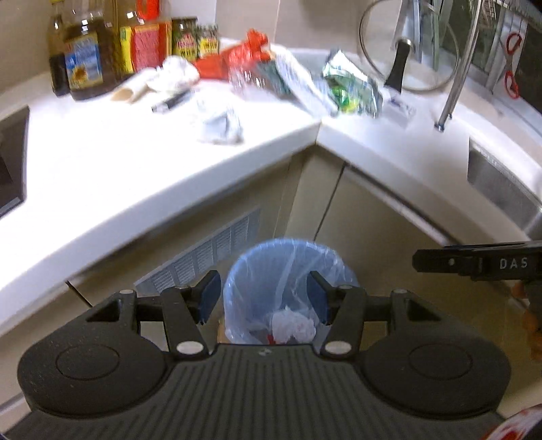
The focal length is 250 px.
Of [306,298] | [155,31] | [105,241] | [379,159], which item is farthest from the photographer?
[306,298]

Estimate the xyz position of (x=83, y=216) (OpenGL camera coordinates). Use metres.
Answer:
(-0.151, -0.002, -0.173)

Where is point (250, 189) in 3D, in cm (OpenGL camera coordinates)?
(-1.9, 3.5, -35.4)

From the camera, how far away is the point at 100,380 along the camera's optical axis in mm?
41

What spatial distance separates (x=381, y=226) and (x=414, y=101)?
490 mm

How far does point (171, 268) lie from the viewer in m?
0.319

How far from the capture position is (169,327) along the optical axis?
2.72 inches

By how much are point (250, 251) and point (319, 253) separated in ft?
0.449

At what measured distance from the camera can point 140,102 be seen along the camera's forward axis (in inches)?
13.27

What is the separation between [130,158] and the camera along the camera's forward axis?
23.3cm

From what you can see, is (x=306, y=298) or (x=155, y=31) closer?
(x=155, y=31)

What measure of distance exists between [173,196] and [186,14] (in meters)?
0.553

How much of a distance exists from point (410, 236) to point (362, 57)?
2.245ft

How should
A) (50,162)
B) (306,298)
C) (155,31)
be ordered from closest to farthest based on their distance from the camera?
(50,162) → (155,31) → (306,298)

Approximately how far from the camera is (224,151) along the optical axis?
10.07 inches

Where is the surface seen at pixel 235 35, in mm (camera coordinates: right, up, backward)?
(-71, 444, -511)

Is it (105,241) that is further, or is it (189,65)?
(189,65)

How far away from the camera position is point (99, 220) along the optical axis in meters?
0.173

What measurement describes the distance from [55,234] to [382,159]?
0.368 meters

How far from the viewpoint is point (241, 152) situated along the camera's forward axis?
0.852 ft

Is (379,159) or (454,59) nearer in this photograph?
(379,159)

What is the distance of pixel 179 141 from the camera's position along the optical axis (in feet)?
0.863

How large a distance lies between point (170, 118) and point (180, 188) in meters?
0.137
